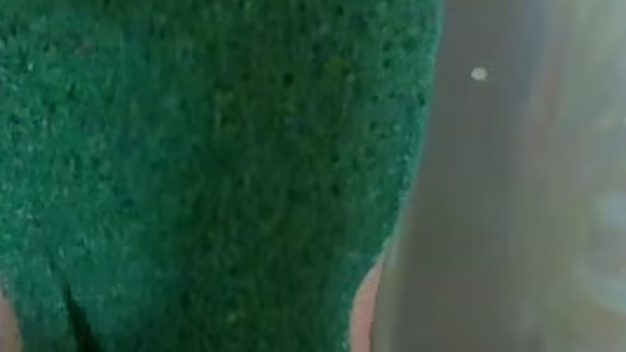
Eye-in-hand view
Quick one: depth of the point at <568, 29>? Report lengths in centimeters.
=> 11.2 cm.
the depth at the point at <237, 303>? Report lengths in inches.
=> 3.1 in.
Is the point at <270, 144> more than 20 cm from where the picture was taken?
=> Nope.
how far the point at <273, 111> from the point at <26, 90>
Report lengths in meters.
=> 0.024 m.
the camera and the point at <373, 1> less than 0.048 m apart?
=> Nope.
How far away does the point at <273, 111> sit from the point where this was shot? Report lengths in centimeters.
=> 7.6 cm.
